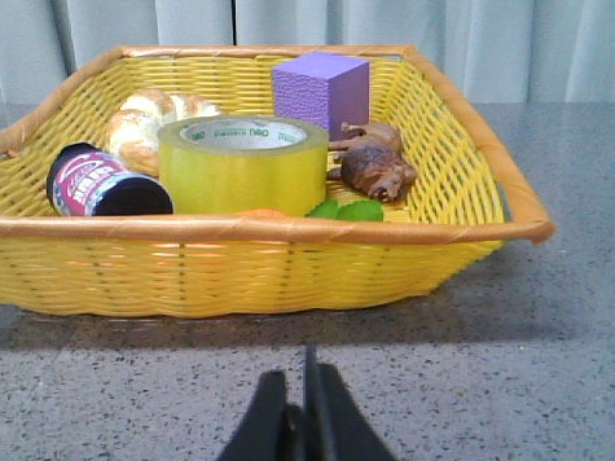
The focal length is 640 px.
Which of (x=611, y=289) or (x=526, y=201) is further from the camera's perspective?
(x=611, y=289)

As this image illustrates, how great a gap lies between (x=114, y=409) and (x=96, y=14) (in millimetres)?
587

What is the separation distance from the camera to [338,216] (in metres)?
0.299

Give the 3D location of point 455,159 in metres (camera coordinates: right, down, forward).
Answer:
(0.087, -0.041, 0.379)

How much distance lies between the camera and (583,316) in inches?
12.31

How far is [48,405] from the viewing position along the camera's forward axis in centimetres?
25.2

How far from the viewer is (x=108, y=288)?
0.916 feet

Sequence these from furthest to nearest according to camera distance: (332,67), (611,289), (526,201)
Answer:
(332,67) > (611,289) > (526,201)

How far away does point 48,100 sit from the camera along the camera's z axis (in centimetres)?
46.7

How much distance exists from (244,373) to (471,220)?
0.133 metres

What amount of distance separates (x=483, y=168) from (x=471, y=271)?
0.193ft

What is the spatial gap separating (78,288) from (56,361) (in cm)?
3.4

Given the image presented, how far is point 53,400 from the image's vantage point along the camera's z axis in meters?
0.254

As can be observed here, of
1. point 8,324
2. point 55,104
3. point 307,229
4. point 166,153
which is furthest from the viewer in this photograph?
point 55,104

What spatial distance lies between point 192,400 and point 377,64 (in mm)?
415

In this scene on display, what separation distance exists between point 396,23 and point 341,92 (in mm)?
243

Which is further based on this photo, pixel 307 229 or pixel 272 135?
pixel 272 135

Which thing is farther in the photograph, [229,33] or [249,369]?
[229,33]

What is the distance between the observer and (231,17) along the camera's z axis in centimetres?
71.9

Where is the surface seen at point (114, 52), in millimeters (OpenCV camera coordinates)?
(-174, -160, 574)

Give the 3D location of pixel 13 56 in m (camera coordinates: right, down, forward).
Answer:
(-0.338, -0.200, 0.732)

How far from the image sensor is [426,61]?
539 mm

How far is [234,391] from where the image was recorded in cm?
25.9
